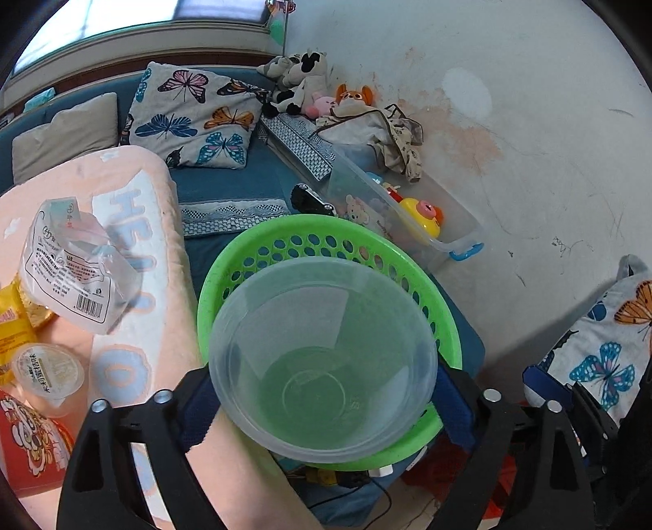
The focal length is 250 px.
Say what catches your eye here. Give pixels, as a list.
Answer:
- clear plastic cup [322, 358]
- clear bag [78, 269]
- jelly cup [47, 371]
- green mesh basket [313, 236]
- yellow packet [12, 326]

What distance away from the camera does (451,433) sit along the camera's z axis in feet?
0.219

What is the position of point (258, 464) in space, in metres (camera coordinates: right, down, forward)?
(-0.049, 0.138, 0.142)

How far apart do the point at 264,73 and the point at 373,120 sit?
0.646 m

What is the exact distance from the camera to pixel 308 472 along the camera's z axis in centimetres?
35.7

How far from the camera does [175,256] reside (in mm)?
223

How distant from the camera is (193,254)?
1.914 ft

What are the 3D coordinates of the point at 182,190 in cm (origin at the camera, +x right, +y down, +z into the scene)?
(-48.1, -29.3, 70.9)

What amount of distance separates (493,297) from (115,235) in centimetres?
91.2

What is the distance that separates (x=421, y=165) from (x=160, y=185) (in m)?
0.710

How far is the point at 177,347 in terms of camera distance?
16.9 cm

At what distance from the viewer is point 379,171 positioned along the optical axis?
2.588 feet

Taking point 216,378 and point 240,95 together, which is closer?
point 216,378

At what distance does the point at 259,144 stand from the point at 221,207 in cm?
53.0

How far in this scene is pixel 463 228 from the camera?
69.6cm

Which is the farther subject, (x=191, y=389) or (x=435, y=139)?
(x=435, y=139)

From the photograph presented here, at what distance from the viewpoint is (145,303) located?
0.179 meters

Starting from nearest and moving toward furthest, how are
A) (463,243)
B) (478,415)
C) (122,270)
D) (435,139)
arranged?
(478,415) → (122,270) → (463,243) → (435,139)
